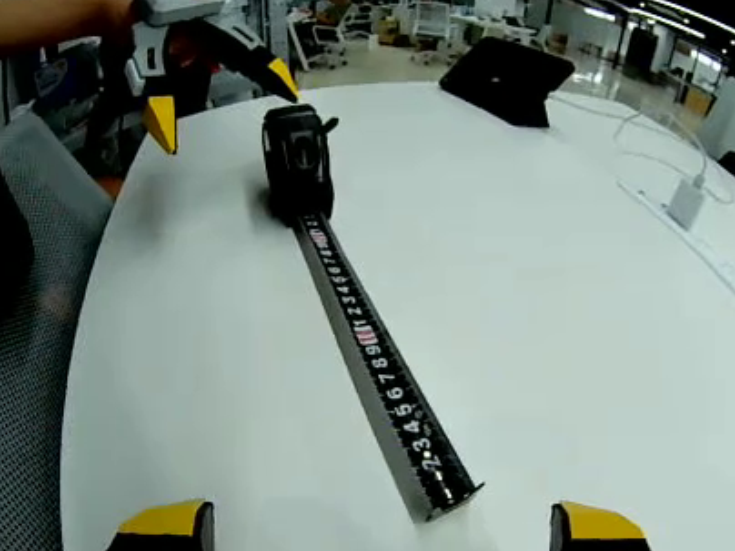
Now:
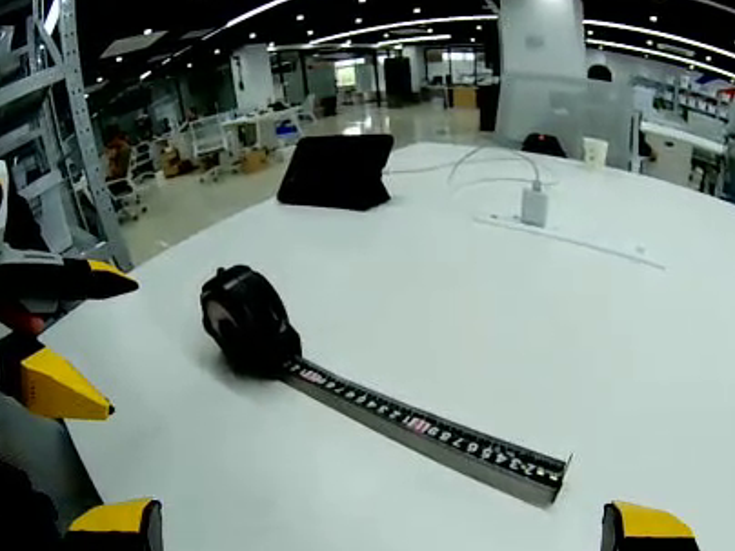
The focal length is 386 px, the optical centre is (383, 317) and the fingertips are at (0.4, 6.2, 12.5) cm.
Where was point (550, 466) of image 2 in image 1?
[455, 479]
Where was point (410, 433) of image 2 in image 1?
[352, 338]
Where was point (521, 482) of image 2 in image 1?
[409, 473]
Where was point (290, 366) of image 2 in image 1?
[309, 220]
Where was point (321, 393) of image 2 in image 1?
[312, 255]
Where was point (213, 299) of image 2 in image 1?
[269, 127]
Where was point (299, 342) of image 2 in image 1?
[331, 202]
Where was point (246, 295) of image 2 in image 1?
[289, 129]
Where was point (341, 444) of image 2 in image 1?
[289, 311]
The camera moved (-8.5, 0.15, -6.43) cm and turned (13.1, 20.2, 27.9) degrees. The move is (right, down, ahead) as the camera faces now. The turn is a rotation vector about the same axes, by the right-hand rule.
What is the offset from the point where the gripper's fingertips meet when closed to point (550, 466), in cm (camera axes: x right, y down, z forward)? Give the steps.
Match in image 1: (455, 479)
Lens distortion: too large to triangulate
Depth by eye ≈ 20.6 cm
Right of the camera ≈ 10.1 cm
Down from the camera ≈ 9.1 cm
From the fingertips = (right, down, depth) - fingertips = (10.1, 9.1, 20.6) - (0.4, 6.2, 12.5) = (9.7, 2.9, 8.1) cm
If I closed now, would that point be between the fingertips? no
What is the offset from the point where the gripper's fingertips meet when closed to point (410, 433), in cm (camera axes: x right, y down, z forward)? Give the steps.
Match in image 1: (352, 338)
Lens distortion: small
Corrected for the turn = (352, 338) rotated by (-13.1, -20.2, -27.9) degrees = (245, 483)
Disparity in x = 245 - 410 = -165 px
Pixels from centre = 245 - 383 = -138 px
Depth = (focal length * move right - pixels from centre * move ahead) / disparity = (386 * (-8.5) - (-138) * (-6.43)) / (-165) = (-3281 - 887.34) / (-165) = -4168.34 / (-165) = 25.3 cm
Right of the camera ≈ 1.8 cm
Down from the camera ≈ 7.9 cm
From the fingertips = (right, down, depth) - fingertips = (1.8, 7.9, 25.3) - (0.4, 6.2, 12.5) = (1.4, 1.7, 12.8) cm
If I closed now, would that point be between the fingertips? no
